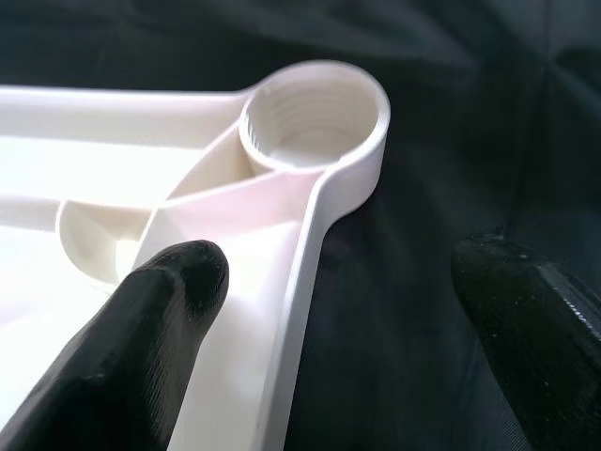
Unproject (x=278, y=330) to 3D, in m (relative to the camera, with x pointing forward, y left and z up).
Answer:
(0.106, 0.006, -0.029)

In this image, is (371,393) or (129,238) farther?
(129,238)

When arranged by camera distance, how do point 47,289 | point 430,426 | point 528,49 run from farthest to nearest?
1. point 528,49
2. point 47,289
3. point 430,426

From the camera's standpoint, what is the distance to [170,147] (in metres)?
0.18

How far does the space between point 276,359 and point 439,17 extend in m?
0.20

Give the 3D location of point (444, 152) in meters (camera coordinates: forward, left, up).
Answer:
(0.165, -0.063, 0.032)

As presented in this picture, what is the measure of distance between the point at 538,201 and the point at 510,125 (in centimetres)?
4.0

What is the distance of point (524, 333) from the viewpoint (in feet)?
0.23

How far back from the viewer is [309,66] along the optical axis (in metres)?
0.16

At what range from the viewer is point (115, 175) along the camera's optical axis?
176mm

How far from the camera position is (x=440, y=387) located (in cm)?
11.5

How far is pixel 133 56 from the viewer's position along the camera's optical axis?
0.725ft

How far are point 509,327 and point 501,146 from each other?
0.374 ft

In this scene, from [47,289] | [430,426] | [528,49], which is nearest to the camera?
[430,426]

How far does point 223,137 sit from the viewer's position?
16.8cm

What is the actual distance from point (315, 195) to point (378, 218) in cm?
3.9

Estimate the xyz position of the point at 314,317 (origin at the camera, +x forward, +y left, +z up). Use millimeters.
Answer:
(131, -5, -32)

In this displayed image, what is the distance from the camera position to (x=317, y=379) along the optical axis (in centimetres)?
12.0

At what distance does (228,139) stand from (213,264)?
0.295 feet

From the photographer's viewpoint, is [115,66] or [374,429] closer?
[374,429]

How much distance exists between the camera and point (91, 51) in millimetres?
230

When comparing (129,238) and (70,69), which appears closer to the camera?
(129,238)

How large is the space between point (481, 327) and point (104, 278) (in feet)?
0.41
